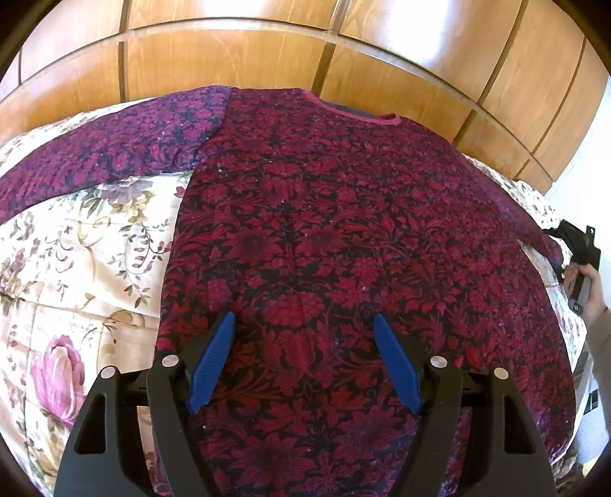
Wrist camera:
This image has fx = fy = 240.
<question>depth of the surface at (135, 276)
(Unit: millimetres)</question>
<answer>116 mm</answer>
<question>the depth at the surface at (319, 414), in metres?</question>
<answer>0.085 m</answer>
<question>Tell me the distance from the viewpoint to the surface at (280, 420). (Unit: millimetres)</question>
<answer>80 mm</answer>
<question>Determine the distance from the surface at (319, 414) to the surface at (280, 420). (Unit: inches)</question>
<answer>0.7 in</answer>
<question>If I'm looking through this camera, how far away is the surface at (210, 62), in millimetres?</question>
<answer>280 mm</answer>
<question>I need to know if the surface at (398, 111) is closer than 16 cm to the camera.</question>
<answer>No</answer>
